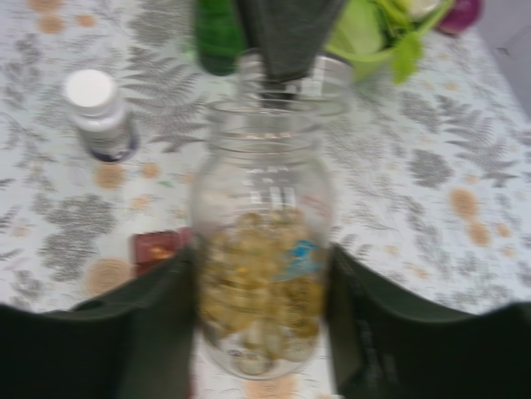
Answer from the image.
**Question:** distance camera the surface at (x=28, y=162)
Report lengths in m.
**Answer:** 0.318 meters.

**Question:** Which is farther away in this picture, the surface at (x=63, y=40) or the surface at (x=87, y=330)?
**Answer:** The surface at (x=63, y=40).

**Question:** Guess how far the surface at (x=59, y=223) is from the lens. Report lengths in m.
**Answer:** 0.303 meters.

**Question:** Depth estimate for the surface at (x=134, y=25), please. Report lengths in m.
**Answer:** 0.408 meters.

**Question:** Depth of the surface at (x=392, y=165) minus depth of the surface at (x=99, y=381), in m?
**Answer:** 0.346 meters.

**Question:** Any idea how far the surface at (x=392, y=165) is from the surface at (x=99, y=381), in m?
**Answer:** 0.402 meters.

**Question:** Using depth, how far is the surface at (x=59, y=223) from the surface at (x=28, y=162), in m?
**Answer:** 0.074 meters.

